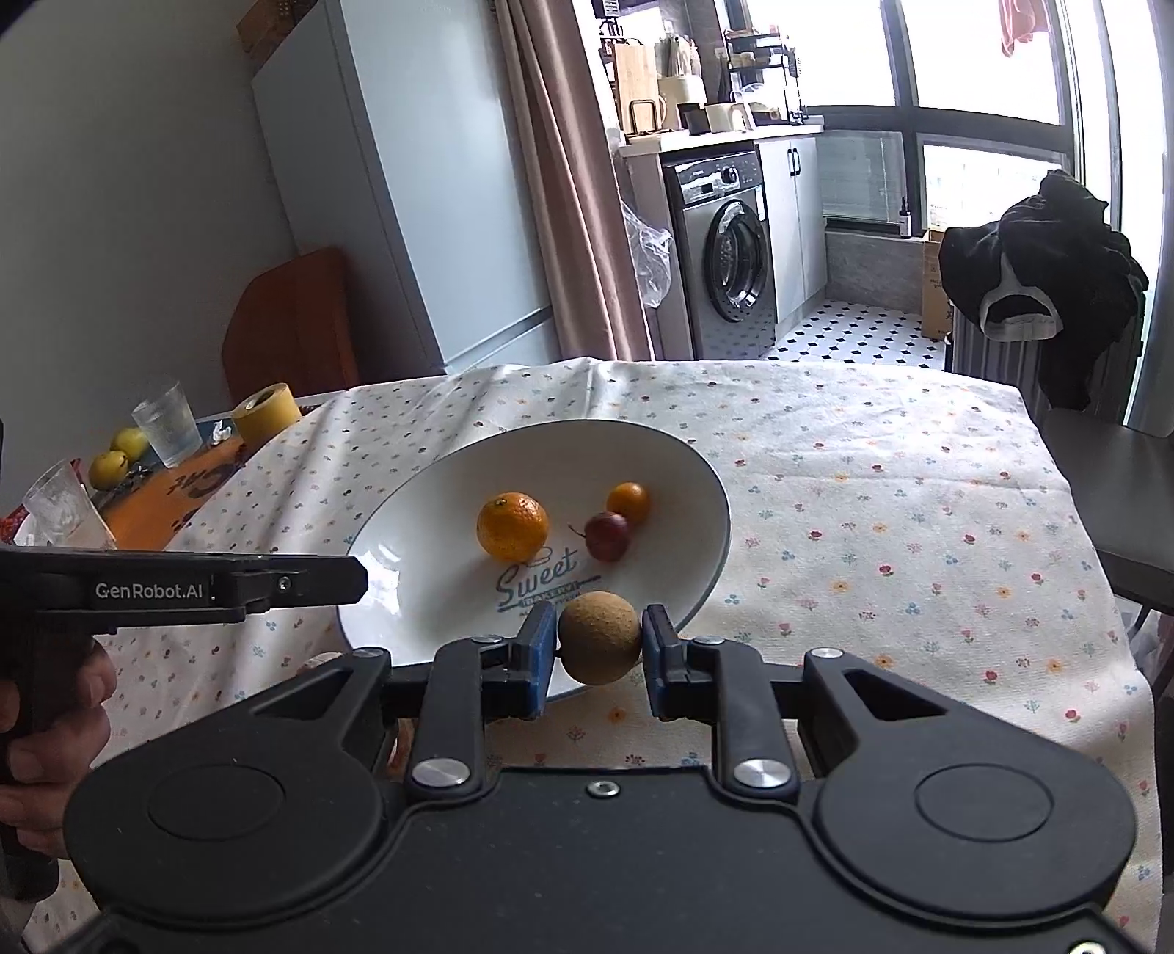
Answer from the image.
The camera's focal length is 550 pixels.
To tow the yellow tape roll at [263, 415] over to the small orange fruit at [511, 525], which way should the robot drag it, left or right?
right

Which way, left or right in the camera's view, would the small orange fruit at [511, 525] move if kicked on the side turned away from the yellow tape roll at [263, 415]?
left

Assuming identical actual sizes, which would cover fewer pixels: the brown fruit at [596, 624] or the yellow tape roll at [263, 415]?
the yellow tape roll

